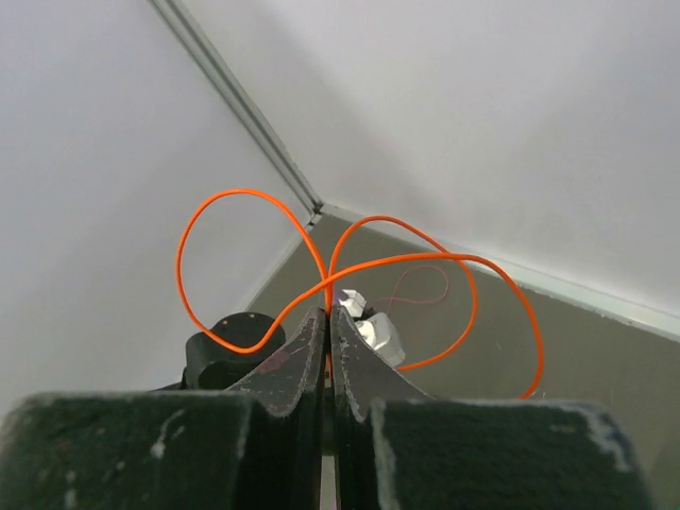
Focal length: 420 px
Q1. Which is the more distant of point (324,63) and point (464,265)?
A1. Of point (324,63) and point (464,265), the one sitting further away is point (464,265).

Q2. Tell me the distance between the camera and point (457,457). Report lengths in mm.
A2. Measured from the camera, point (457,457) is 31 mm away.

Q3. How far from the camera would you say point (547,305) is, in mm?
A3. The distance between the camera and point (547,305) comes out to 538 mm.

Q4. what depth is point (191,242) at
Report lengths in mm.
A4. By my estimate, point (191,242) is 743 mm from the camera.

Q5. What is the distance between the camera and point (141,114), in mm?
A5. The distance between the lens and point (141,114) is 617 mm.

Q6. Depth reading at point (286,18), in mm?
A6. The camera sees point (286,18) at a depth of 485 mm.

